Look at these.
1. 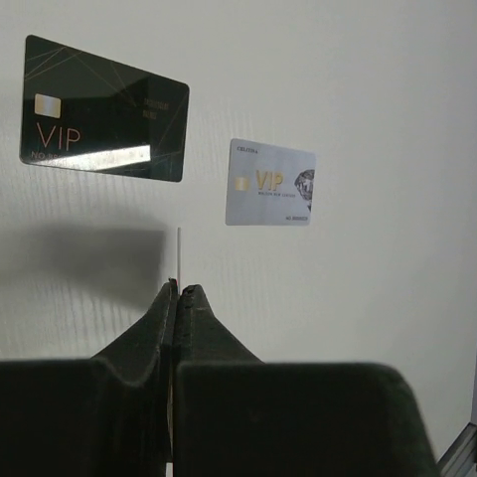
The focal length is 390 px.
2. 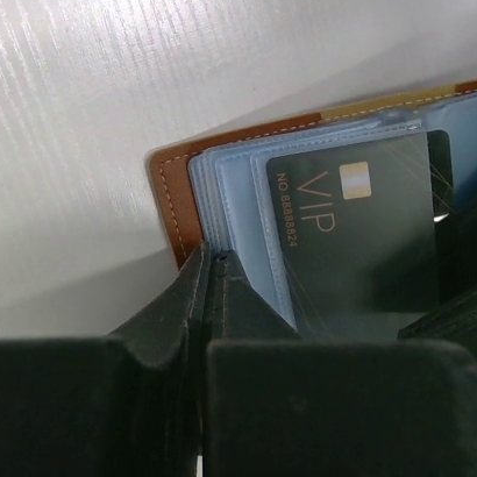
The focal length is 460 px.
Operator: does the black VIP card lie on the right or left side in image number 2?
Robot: right
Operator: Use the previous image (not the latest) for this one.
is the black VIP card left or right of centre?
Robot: left
